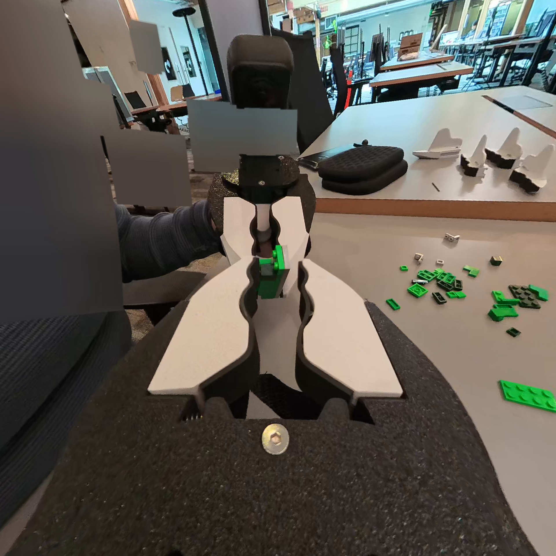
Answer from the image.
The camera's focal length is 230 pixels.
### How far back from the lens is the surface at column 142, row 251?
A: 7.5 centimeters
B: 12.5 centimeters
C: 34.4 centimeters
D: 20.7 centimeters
C

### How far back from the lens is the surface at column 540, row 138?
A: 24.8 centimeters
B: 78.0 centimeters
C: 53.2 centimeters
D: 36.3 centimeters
C

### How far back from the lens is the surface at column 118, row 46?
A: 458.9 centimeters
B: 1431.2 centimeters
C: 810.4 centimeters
A

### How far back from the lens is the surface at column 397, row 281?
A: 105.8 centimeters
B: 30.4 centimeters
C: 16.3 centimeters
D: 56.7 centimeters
B

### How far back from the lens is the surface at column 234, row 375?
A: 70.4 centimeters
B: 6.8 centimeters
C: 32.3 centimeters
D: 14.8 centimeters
B

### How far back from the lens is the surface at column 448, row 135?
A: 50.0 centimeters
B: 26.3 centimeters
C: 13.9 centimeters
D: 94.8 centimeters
A

